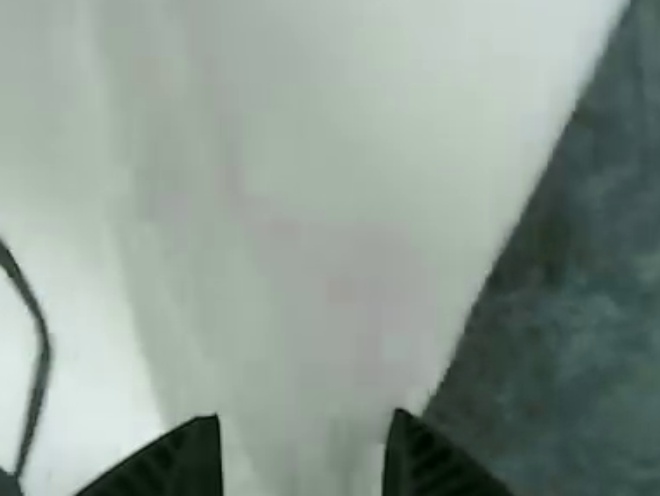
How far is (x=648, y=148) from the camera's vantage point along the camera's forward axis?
0.511 ft

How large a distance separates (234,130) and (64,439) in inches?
3.05

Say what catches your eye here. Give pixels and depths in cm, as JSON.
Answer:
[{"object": "white shirt", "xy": [323, 236], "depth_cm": 15.8}]

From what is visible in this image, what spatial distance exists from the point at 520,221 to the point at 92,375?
0.09 metres

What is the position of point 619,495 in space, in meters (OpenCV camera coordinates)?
(0.063, 0.054, 0.172)

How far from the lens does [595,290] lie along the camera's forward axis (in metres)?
0.16

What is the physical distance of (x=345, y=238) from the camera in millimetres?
159

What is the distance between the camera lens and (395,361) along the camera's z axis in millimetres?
165

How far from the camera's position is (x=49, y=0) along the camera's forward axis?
0.15 m

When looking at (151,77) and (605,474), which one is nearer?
(151,77)

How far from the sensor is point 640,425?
0.17m

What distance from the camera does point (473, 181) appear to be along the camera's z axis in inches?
6.16

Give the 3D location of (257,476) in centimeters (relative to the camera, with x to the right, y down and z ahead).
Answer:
(-1.6, 5.1, 17.0)

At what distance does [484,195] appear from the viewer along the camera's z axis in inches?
6.18

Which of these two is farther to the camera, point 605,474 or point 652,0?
point 605,474

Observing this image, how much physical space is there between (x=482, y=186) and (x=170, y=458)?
8.0 centimetres

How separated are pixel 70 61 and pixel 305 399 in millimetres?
83
